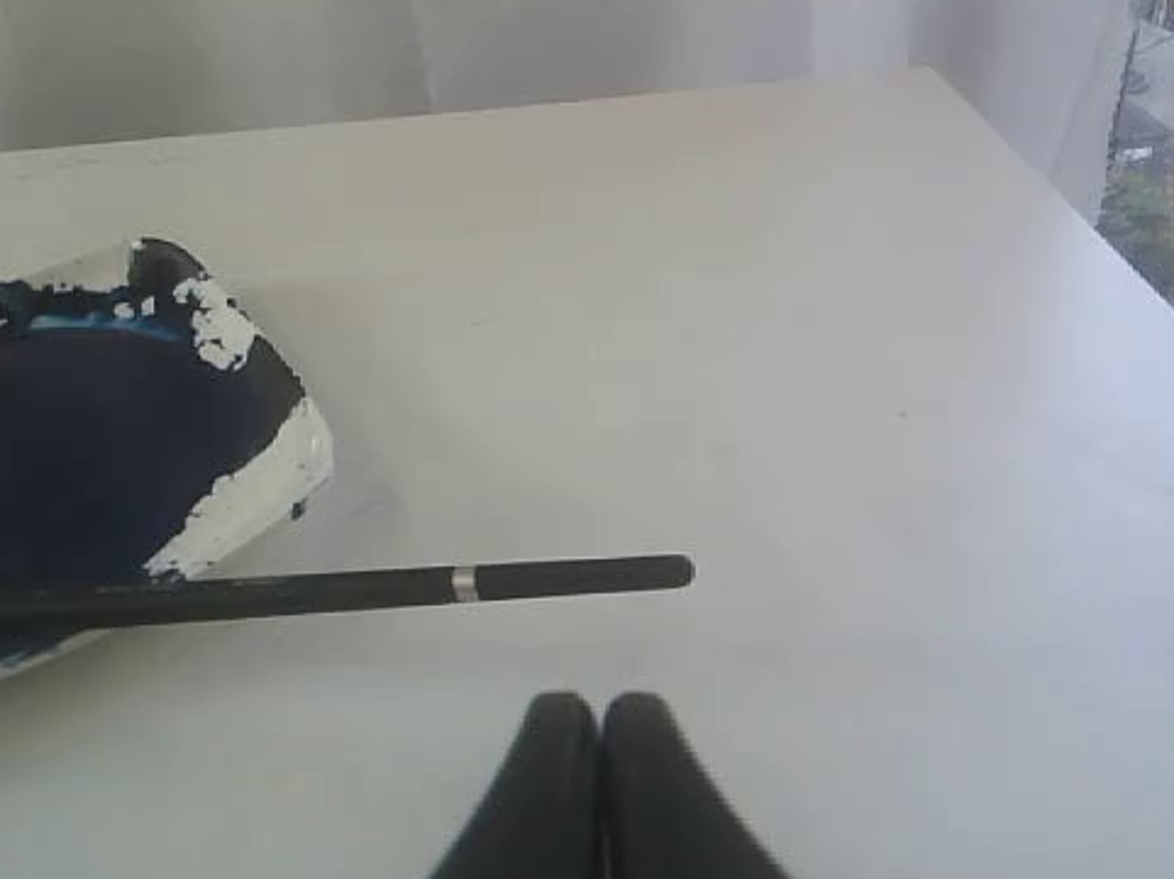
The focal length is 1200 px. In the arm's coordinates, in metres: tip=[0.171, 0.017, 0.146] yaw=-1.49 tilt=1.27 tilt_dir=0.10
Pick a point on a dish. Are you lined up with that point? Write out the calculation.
Dish: pixel (250, 487)
Where the gripper would land, going straight down: below the picture
Gap right in the picture ~ -0.115 m
Gap up in the picture ~ 0.239 m
Picture right, in the arm's axes = (cos(yaw), sin(yaw)) = (cos(-1.49), sin(-1.49)) = (0.081, -0.997)
Picture up, in the arm's axes = (-sin(yaw), cos(yaw)) = (0.997, 0.081)
Move = gap right * picture right + gap up * picture up = -0.115 * (0.081, -0.997) + 0.239 * (0.997, 0.081) = (0.229, 0.134) m
New position = tip + move = (0.171, 0.017) + (0.229, 0.134) = (0.400, 0.151) m
Length of the move = sqrt(0.229**2 + 0.134**2) = 0.265 m
Lined up (within 0.02 m)? 0.265 >= 0.02, so no
